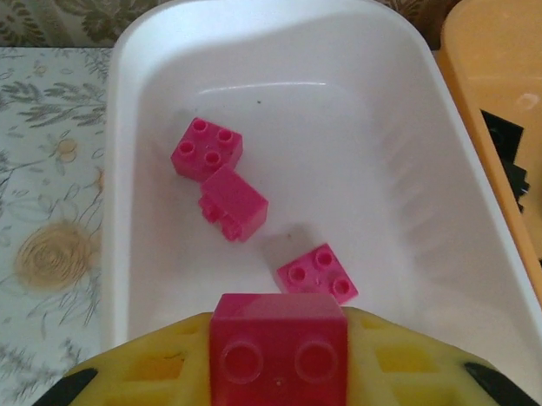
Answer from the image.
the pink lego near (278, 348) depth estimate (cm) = 7.2
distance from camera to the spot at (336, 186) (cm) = 21.1
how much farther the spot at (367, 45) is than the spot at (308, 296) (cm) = 11.3
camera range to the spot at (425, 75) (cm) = 17.6
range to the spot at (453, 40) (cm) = 18.3
